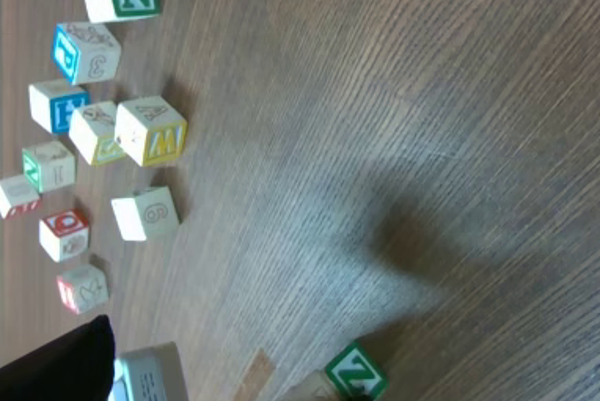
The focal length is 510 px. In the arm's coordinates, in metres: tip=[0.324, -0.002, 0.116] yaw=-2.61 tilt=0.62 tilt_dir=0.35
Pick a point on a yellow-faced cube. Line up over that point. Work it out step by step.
Yellow-faced cube: at (150, 132)
Spot straight below the gripper: (554, 168)
Error right in the image ≈ -0.227 m
Error up in the image ≈ -0.016 m (as if seen from straight overhead; perspective puts the point's pixel above the landing spot)
Image right, in the arm's axes = (cos(yaw), sin(yaw)) = (cos(-2.61), sin(-2.61)) = (-0.862, -0.507)
Image up, in the arm's axes = (-sin(yaw), cos(yaw)) = (0.507, -0.862)
Move = error right * image right + error up * image up = -0.227 * (-0.862, -0.507) + (-0.016) * (0.507, -0.862) = (0.188, 0.129) m
New position = tip + move = (0.324, -0.002) + (0.188, 0.129) = (0.512, 0.127) m
Length of the move = sqrt(0.188^2 + 0.129^2) = 0.228 m
Already lined up (within 0.02 m)? 0.228 >= 0.02, so no
